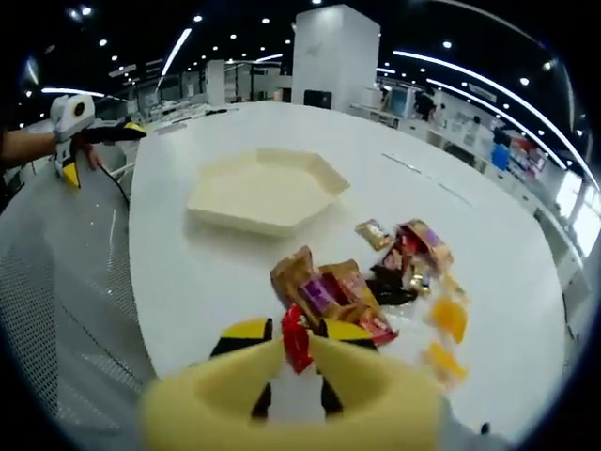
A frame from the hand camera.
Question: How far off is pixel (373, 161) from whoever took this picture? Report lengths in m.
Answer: 0.414

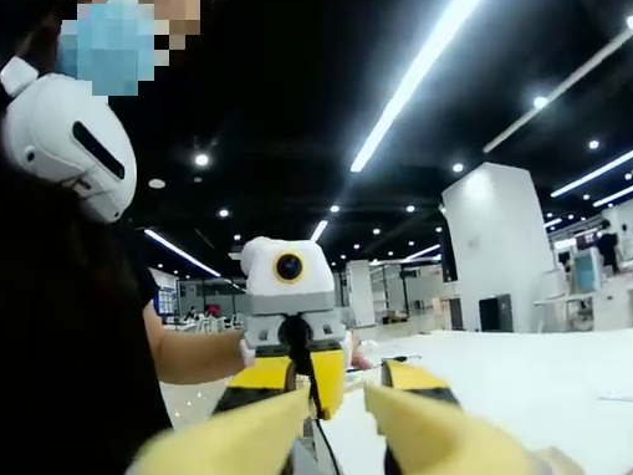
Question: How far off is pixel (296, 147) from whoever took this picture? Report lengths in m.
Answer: 2.825

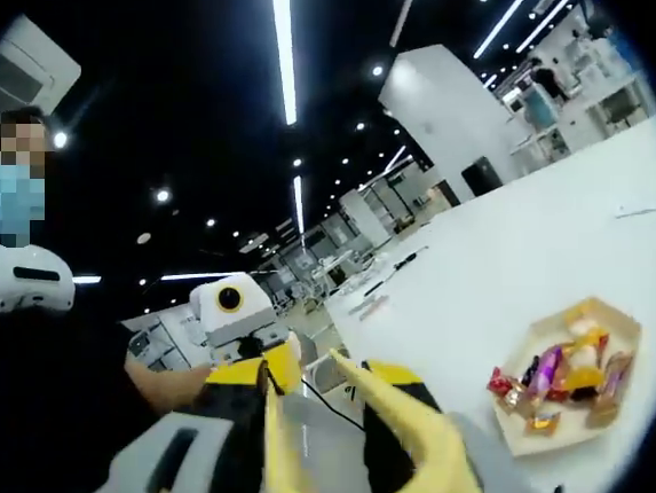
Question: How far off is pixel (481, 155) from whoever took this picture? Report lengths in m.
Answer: 2.341

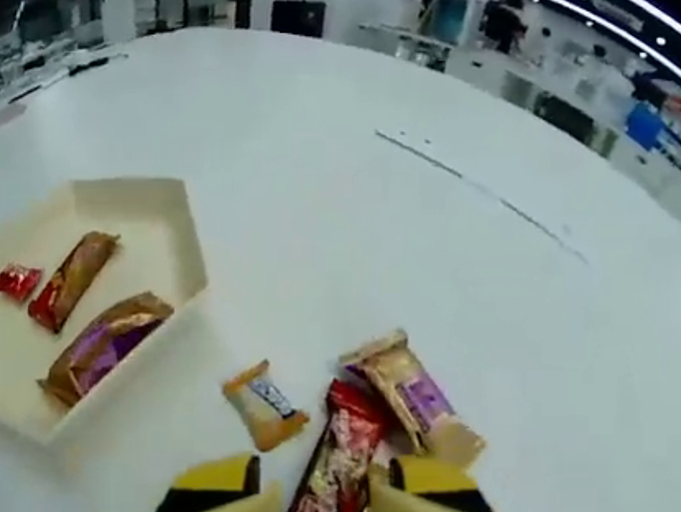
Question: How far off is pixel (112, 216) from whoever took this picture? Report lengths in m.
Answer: 0.234

